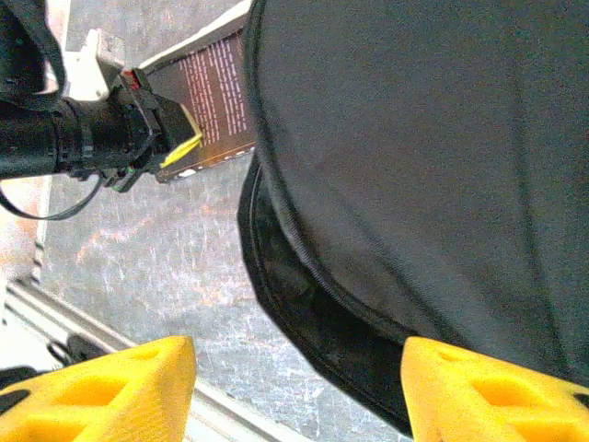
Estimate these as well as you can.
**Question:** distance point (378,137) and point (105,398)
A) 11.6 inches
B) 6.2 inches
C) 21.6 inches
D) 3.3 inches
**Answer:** B

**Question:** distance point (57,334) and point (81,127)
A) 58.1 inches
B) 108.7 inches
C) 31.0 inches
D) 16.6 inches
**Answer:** D

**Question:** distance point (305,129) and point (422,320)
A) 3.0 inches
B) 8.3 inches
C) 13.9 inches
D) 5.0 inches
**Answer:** D

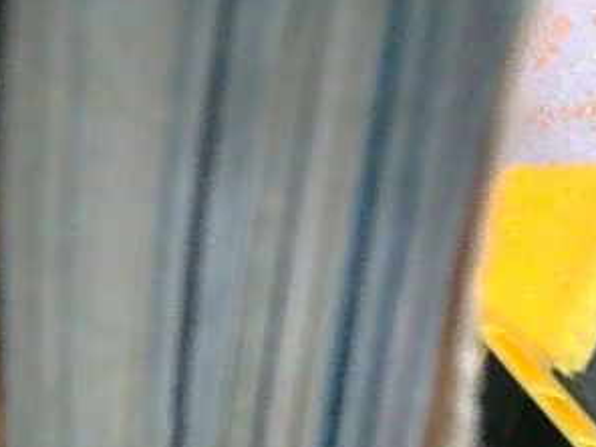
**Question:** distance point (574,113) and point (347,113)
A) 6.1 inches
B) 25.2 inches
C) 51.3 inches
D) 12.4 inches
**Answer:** B

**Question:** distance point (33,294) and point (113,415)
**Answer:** 0.5 inches

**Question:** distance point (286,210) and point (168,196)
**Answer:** 0.4 inches

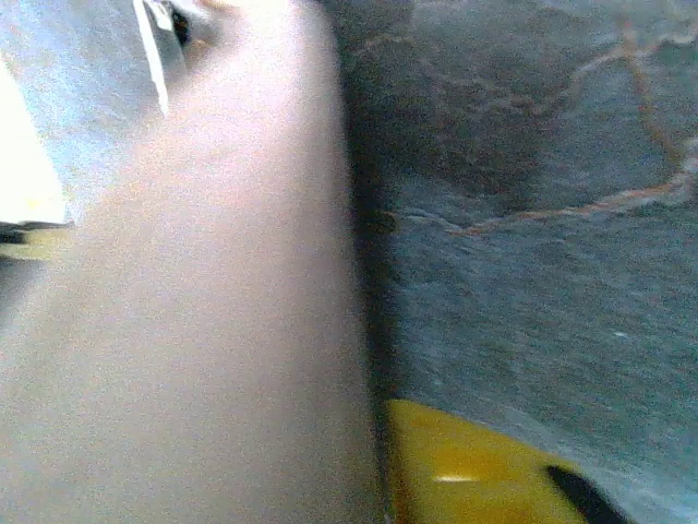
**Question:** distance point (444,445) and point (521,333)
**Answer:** 1.1 inches

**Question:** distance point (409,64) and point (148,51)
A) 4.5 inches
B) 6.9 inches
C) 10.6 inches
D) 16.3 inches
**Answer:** A

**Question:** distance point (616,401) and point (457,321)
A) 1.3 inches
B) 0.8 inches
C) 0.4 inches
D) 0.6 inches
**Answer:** A

